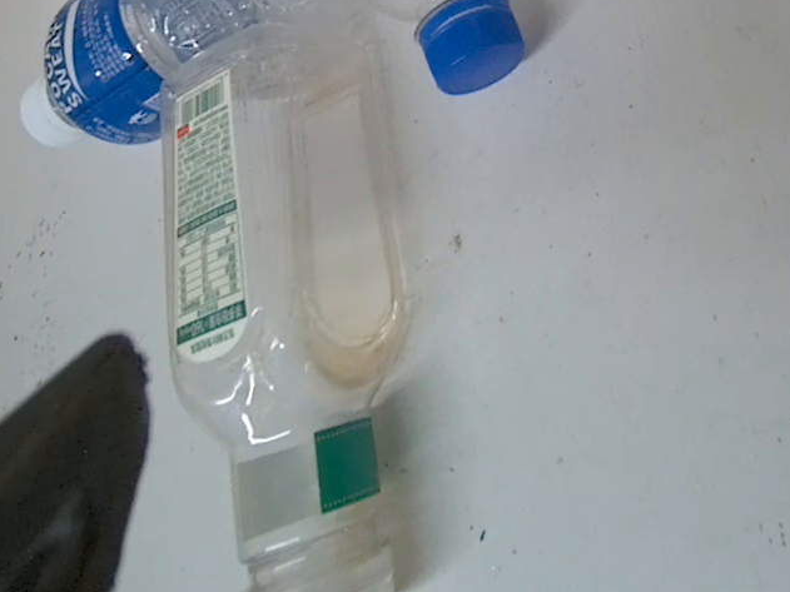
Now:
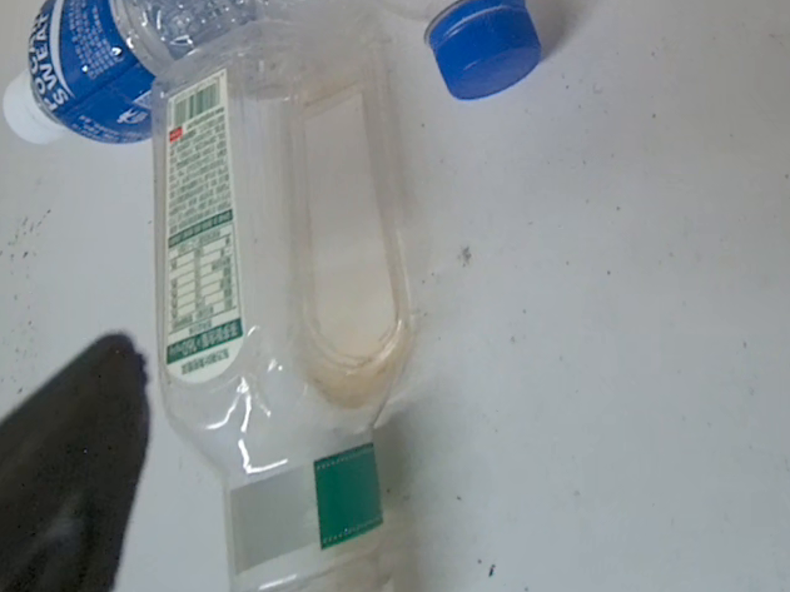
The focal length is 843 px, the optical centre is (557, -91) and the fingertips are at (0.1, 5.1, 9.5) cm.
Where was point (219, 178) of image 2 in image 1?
[224, 171]
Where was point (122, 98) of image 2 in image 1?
[132, 100]
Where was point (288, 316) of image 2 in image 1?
[290, 300]
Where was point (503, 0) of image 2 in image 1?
[488, 0]
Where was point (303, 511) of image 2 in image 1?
[306, 483]
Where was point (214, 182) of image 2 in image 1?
[219, 174]
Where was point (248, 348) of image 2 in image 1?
[252, 328]
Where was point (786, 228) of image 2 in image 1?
[754, 209]
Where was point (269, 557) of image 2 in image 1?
[274, 527]
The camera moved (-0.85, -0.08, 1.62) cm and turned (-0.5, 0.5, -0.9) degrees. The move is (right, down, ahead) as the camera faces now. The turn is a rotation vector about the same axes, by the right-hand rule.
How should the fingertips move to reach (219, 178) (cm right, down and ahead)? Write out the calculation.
Same point in image 1: (224, 171)
Lens distortion: small
Without the rotation = (224, 171) rotated by (0.5, -0.5, 0.9) degrees = (212, 159)
Disparity in y = 159 - 178 = -19 px
Pixels from centre = 159 - (-91) = 250 px
Depth = (focal length * move down - pixels from centre * move ahead) / disparity = (843 * (-0.08) - 250 * 1.62) / (-19) = (-67.44 - 405) / (-19) = -472.44 / (-19) = 24.9 cm
Right of the camera: about -10.0 cm
Down from the camera: about 7.4 cm
From the fingertips = (right, down, depth) - fingertips = (-10.0, 7.4, 24.9) - (0.1, 5.1, 9.5) = (-10.1, 2.3, 15.4) cm
Would closing now pinch that exact spot? no
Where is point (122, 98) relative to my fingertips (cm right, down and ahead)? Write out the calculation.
Same point in image 1: (132, 100)
Lens distortion: small
Without the rotation = (132, 100) rotated by (0.5, -0.5, 0.9) degrees = (121, 86)
Disparity in y = 86 - 98 = -12 px
Pixels from centre = 86 - (-91) = 177 px
Depth = (focal length * move down - pixels from centre * move ahead) / disparity = (843 * (-0.08) - 177 * 1.62) / (-12) = (-67.44 - 286.74) / (-12) = -354.18 / (-12) = 29.5 cm
Right of the camera: about -15.3 cm
Down from the camera: about 6.2 cm
From the fingertips = (right, down, depth) - fingertips = (-15.3, 6.2, 29.5) - (0.1, 5.1, 9.5) = (-15.4, 1.1, 20.0) cm
Would closing now pinch that exact spot? no
